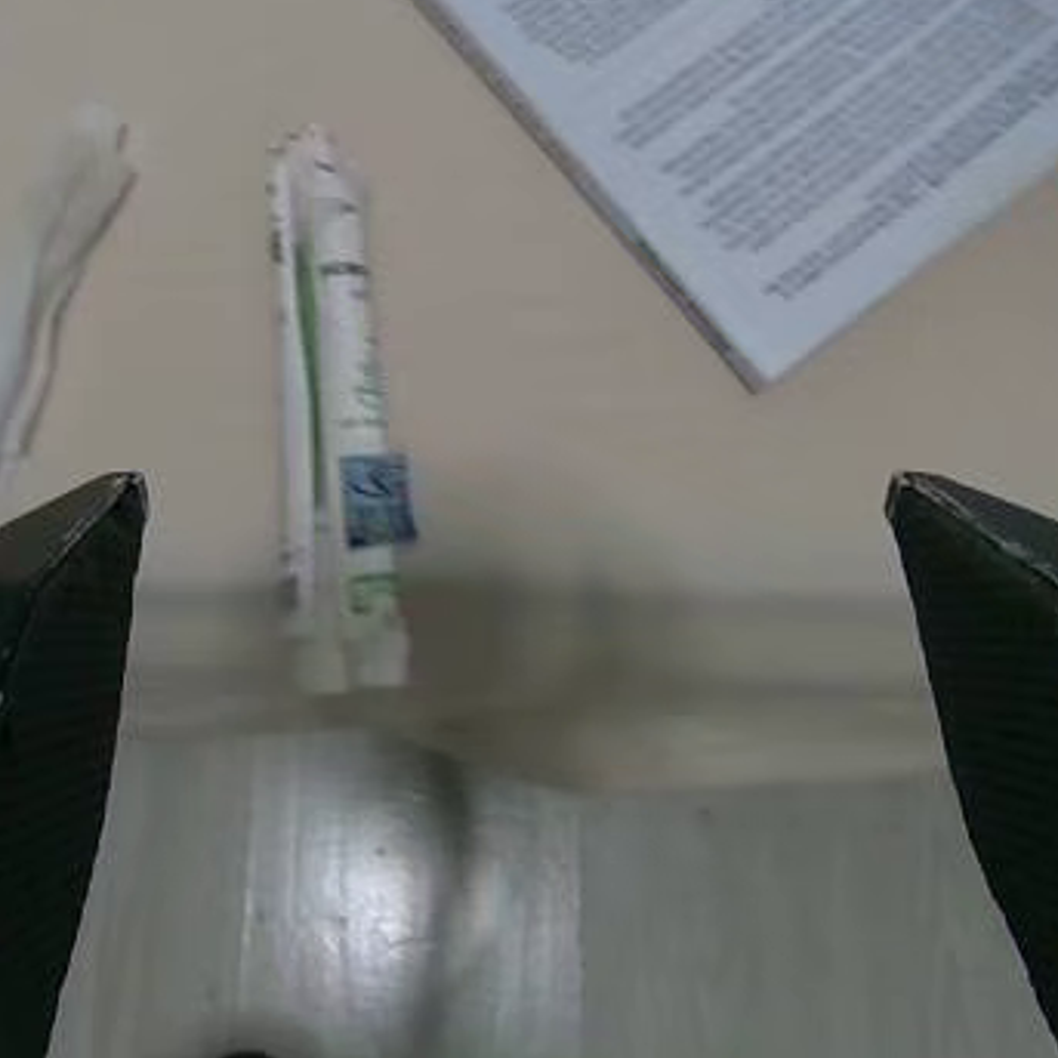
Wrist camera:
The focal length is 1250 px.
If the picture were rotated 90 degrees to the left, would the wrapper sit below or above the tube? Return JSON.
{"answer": "below"}
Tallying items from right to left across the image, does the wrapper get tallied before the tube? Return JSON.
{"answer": "no"}
